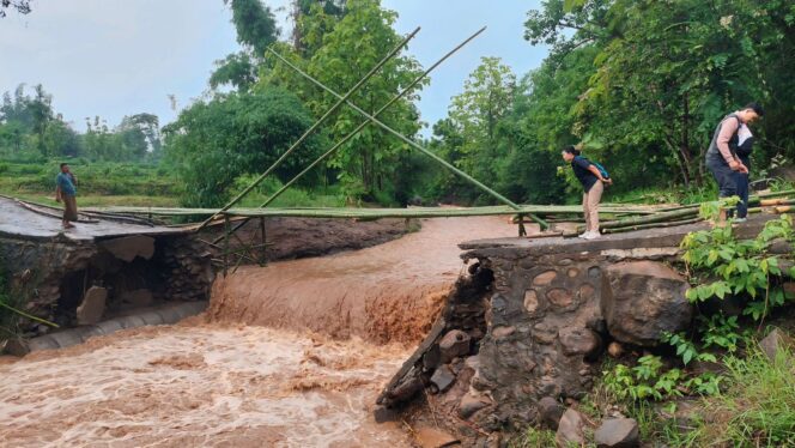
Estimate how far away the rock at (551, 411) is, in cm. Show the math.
Opposite edges: (551, 396), (551, 429)
Physical size ≈ 26.6 cm
Apparent size = 429 - 396 = 33 px
Focal length ≈ 560 px
Depth = focal length * physical size / apparent size = 560 * 26.6 / 33 = 451.4 cm
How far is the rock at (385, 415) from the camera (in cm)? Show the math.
Opposite edges: (372, 415), (398, 415)
Physical size ≈ 28.8 cm
Apparent size = 398 - 372 = 26 px
Depth = focal length * physical size / apparent size = 560 * 28.8 / 26 = 620.3 cm
